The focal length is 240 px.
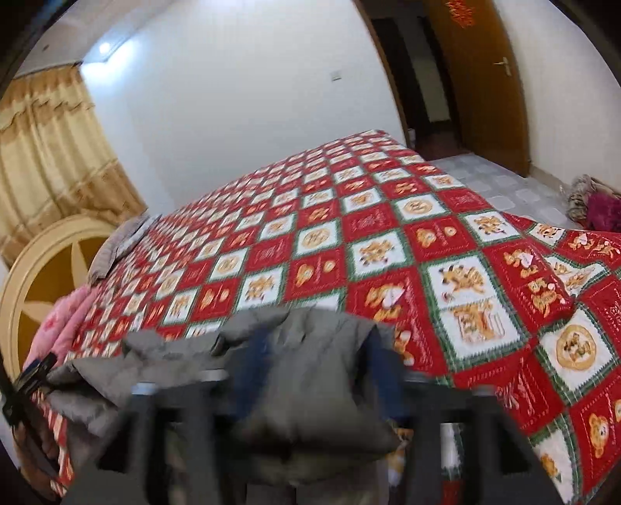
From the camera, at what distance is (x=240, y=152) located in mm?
2022

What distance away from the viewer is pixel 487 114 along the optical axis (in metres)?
1.437

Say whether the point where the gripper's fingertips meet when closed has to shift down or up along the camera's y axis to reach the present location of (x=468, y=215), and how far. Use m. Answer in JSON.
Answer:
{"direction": "up", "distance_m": 0.122}

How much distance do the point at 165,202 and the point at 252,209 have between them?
2.094 metres

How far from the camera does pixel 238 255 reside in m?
0.497

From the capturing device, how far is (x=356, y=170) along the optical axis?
0.639 m

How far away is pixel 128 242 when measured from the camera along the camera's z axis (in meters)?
1.183

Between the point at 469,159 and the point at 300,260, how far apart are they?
2566 millimetres

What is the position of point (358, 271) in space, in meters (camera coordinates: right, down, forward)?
(0.062, 0.006, 0.327)

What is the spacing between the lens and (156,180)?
2.062 metres

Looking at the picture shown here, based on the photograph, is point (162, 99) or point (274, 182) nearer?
point (274, 182)

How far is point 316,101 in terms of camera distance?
68.88 inches

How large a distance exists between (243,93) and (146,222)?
1.398 meters

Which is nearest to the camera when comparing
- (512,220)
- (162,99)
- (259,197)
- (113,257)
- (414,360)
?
(414,360)

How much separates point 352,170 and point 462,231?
0.427 meters

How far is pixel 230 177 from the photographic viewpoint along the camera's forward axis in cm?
216.0

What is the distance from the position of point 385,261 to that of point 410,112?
149.30 inches

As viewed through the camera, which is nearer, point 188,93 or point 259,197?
point 259,197

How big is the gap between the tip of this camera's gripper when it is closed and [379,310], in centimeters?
15.3

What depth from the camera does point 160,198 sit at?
2076 mm

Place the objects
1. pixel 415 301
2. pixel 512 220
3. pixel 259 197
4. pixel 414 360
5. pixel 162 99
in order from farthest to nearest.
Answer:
pixel 162 99, pixel 259 197, pixel 512 220, pixel 415 301, pixel 414 360

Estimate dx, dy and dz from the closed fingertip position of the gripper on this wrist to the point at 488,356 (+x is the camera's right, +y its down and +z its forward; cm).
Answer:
(16.2, 4.6, 3.7)

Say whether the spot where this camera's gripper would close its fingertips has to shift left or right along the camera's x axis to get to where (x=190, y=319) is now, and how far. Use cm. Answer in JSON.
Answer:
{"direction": "left", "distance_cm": 22.4}

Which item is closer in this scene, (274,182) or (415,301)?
(415,301)

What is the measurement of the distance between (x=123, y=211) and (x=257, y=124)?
1415mm

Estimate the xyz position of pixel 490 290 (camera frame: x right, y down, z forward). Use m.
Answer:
(0.202, 0.027, 0.216)

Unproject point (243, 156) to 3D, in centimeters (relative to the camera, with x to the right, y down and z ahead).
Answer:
(-66.3, -106.2, 204.5)
